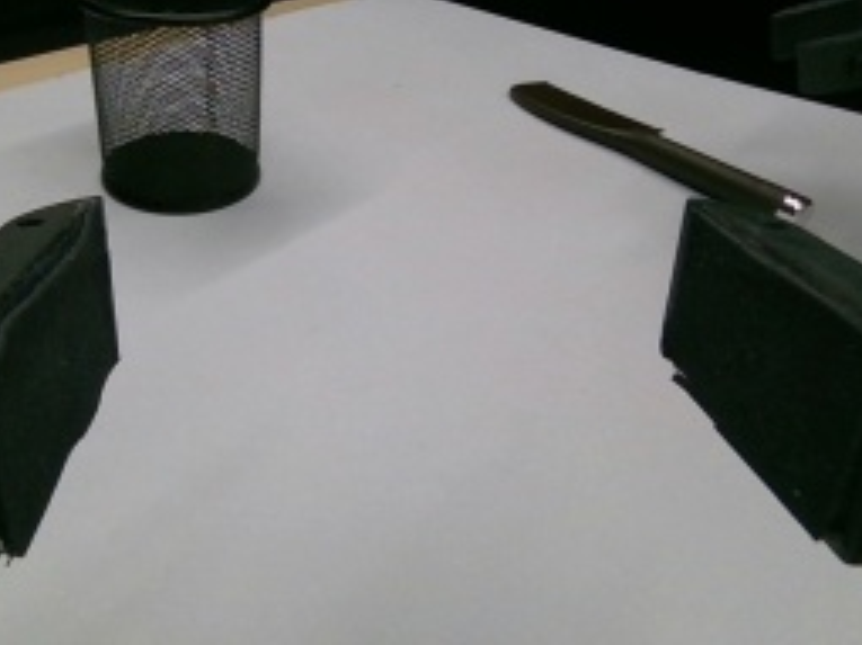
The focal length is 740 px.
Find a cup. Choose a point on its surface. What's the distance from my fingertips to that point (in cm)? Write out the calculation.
Where the fingertips would meet: pixel (409, 252), depth ~ 11.2 cm
Cup: pixel (153, 75), depth ~ 32.4 cm
Ahead = object depth - fingertip depth = 32.4 - 11.2 = 21.2 cm
Right of the fingertips ~ -9.4 cm
Down from the fingertips ~ -7.4 cm
Total distance = sqrt(ahead**2 + right**2 + down**2) = sqrt(21.2**2 + (-9.4)**2 + (-7.4)**2) = 24.3 cm
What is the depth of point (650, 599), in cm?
20.9
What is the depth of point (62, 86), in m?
0.48
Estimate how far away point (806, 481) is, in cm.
8.1
